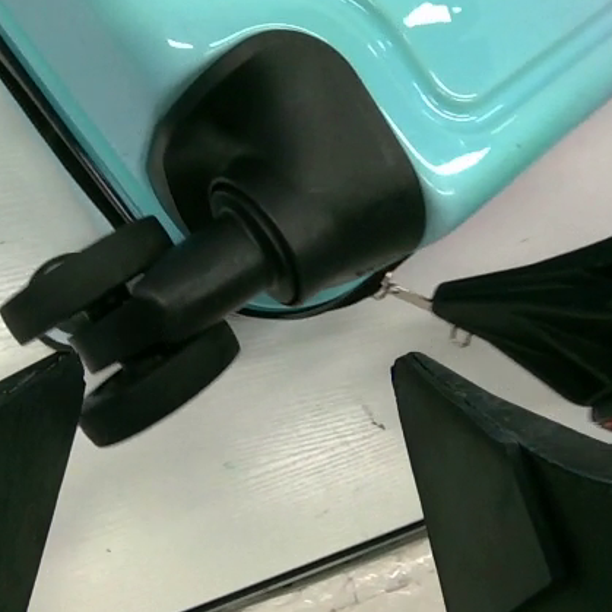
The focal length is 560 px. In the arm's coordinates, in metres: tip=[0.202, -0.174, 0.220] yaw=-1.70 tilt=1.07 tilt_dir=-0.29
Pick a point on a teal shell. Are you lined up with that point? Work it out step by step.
Teal shell: at (485, 43)
Where the gripper would land if lowered vertically: (220, 361)
Offset right in the picture ≈ 0.082 m
Offset up in the picture ≈ 0.104 m
Picture right, in the arm's axes = (cos(yaw), sin(yaw)) = (cos(-1.70), sin(-1.70)) = (-0.129, -0.992)
Picture up, in the arm's axes = (-sin(yaw), cos(yaw)) = (0.992, -0.129)
Move = offset right × picture right + offset up × picture up = 0.082 × (-0.129, -0.992) + 0.104 × (0.992, -0.129) = (0.093, -0.095) m
Goal = tip + move = (0.202, -0.174) + (0.093, -0.095) = (0.295, -0.269) m
Distance to move = √(0.093² + (-0.095)²) = 0.133 m
Lined up (within 0.02 m)? 0.133 ≥ 0.02, so no
